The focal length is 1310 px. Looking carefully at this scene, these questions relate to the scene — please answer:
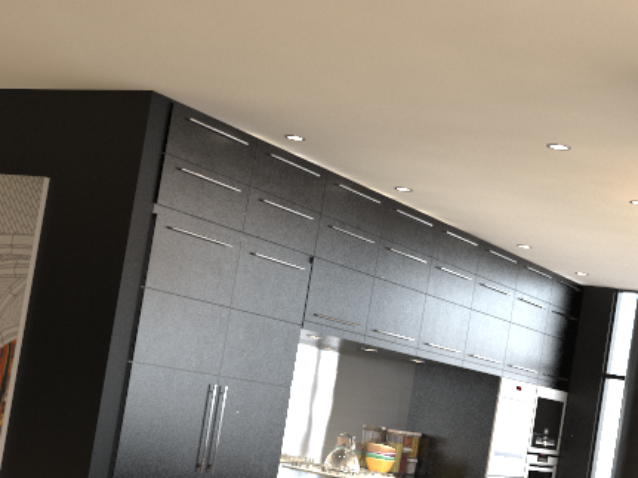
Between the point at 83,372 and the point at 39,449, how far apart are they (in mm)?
419

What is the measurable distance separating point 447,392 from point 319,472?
1.97 meters

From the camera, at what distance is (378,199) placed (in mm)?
7677

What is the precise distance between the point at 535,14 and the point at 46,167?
9.32 feet

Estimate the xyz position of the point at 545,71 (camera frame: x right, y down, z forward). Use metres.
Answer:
(0.77, -0.57, 4.60)

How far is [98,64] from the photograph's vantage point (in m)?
5.49

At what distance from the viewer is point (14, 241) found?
6.04m

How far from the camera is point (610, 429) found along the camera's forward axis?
10.6 meters

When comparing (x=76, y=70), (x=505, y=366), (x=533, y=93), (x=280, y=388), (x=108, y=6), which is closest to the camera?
(x=108, y=6)

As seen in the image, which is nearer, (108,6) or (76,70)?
(108,6)

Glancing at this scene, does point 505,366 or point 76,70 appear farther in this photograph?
point 505,366

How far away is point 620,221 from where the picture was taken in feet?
24.4

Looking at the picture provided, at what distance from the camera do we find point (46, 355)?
5.87 metres

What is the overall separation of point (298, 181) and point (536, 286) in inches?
139

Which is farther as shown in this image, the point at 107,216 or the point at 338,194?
the point at 338,194

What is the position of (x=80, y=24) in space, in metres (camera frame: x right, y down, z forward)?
(-0.89, -0.80, 4.88)

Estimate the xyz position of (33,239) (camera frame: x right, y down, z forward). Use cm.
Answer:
(-132, 0, 598)

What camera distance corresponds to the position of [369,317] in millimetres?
7700

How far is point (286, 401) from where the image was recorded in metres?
6.97

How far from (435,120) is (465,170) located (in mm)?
1073

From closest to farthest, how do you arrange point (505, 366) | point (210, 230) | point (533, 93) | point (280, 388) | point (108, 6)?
point (108, 6) < point (533, 93) < point (210, 230) < point (280, 388) < point (505, 366)

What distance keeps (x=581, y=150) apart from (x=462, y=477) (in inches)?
169

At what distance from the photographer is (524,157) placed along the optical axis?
6.10 meters
